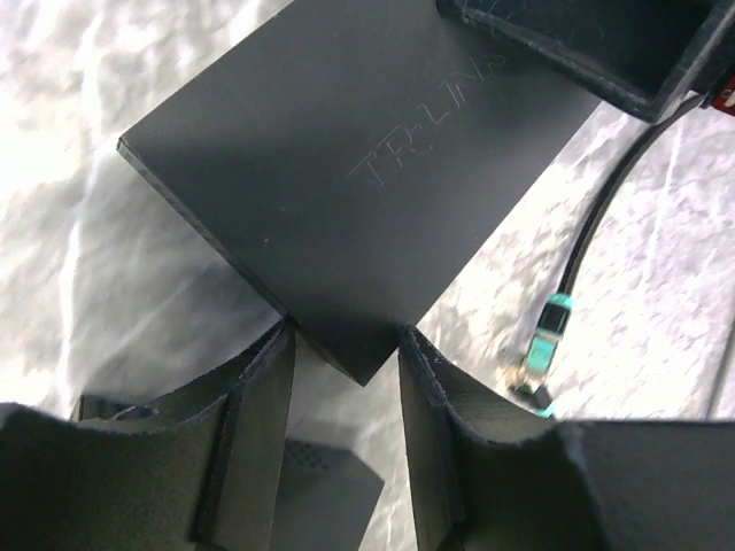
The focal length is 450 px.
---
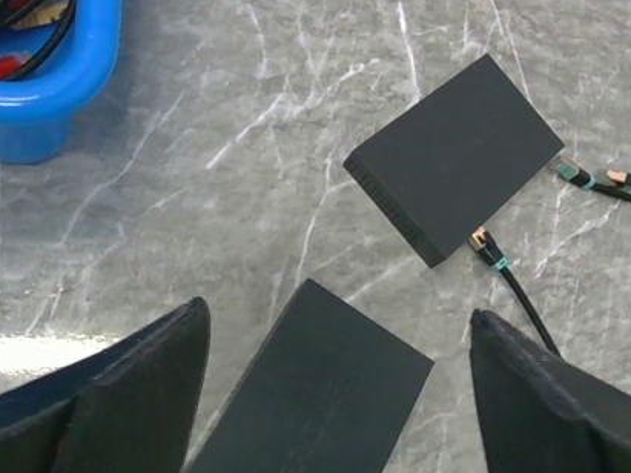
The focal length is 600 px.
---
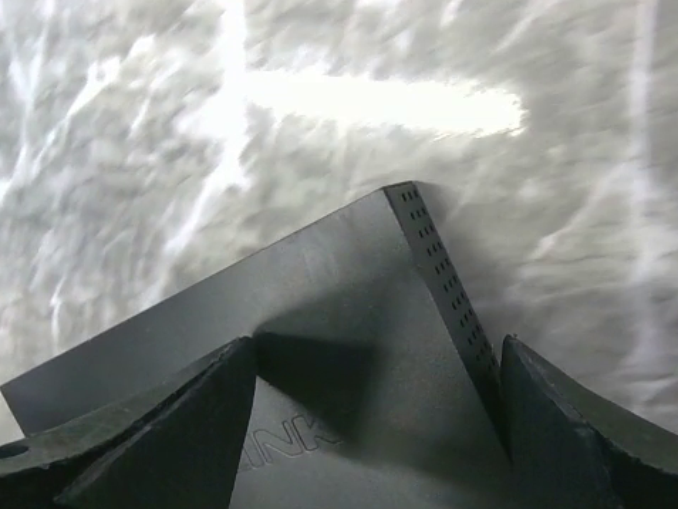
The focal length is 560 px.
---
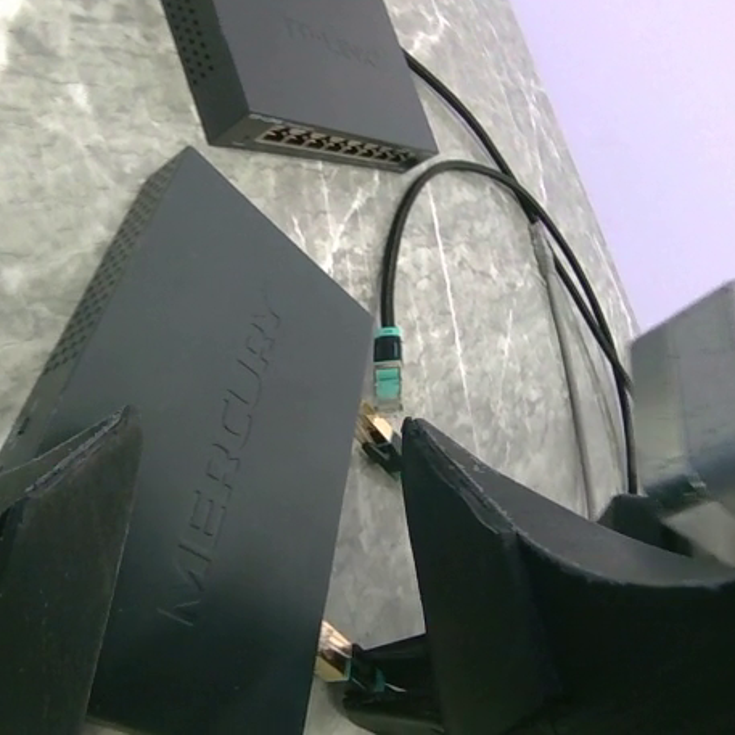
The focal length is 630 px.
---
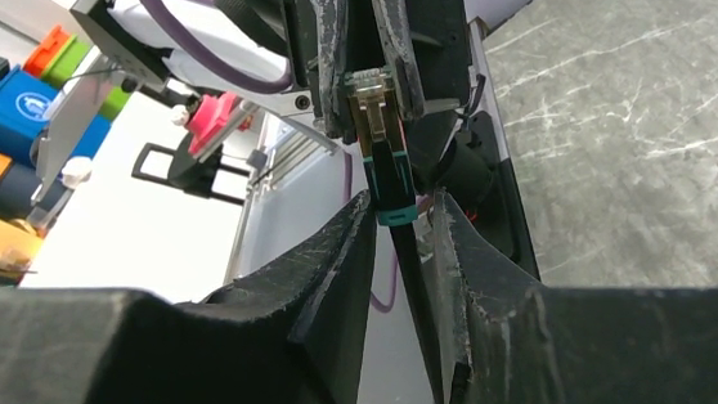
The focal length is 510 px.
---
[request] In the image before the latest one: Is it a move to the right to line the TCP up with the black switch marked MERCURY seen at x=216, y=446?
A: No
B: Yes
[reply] A
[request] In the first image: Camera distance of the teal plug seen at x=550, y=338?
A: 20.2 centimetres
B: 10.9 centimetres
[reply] A
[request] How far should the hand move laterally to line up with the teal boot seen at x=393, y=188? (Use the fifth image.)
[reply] Left 0.2 centimetres.
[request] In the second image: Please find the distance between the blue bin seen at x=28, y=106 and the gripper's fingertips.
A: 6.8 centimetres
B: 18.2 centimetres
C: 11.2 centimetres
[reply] B
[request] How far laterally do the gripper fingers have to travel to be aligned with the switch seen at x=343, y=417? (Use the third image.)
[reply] Left 0.8 centimetres.
